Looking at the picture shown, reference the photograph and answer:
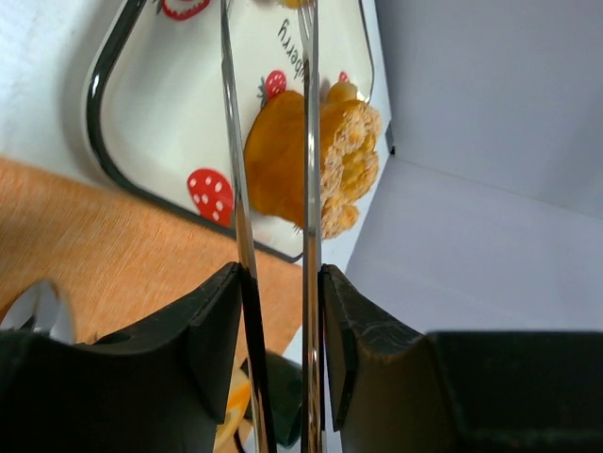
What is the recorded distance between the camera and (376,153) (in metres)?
0.341

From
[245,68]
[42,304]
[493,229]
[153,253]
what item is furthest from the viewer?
[493,229]

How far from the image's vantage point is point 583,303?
0.721m

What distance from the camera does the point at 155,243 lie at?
22.5 centimetres

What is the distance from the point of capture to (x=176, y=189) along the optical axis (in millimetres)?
236

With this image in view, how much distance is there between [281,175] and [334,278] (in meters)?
0.177

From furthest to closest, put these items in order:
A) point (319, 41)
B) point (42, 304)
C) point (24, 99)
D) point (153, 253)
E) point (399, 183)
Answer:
point (399, 183)
point (319, 41)
point (153, 253)
point (42, 304)
point (24, 99)

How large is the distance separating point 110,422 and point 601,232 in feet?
3.073

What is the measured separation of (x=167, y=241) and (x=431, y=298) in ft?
2.317

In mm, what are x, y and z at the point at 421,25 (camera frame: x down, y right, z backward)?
(-271, 169, -485)

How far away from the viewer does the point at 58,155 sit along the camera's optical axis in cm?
16.2

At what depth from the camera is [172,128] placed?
21.7 cm

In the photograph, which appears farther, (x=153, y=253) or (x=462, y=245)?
(x=462, y=245)

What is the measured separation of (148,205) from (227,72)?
0.096m

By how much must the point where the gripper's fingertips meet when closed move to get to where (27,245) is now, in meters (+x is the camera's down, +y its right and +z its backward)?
(-0.010, -0.109, -0.007)

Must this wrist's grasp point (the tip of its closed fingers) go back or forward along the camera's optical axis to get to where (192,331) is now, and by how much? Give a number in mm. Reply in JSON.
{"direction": "back", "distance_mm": 68}

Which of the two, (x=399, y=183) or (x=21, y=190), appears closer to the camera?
(x=21, y=190)

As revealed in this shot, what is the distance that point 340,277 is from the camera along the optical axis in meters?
0.126

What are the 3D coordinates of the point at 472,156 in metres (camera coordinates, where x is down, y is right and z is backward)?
(-0.149, 0.360, -0.743)

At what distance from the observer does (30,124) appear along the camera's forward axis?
0.149 metres

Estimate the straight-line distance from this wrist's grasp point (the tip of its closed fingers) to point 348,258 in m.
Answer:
0.667

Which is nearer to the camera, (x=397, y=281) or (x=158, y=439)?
(x=158, y=439)

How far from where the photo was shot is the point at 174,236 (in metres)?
0.237

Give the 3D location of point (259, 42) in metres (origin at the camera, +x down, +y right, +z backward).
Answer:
(-0.135, -0.025, -0.265)

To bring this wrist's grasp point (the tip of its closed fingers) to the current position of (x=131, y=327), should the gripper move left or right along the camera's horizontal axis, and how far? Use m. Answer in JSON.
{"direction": "left", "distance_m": 0.032}

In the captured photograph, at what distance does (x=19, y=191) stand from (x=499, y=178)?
0.835 metres

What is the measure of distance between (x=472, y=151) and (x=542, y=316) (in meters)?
0.361
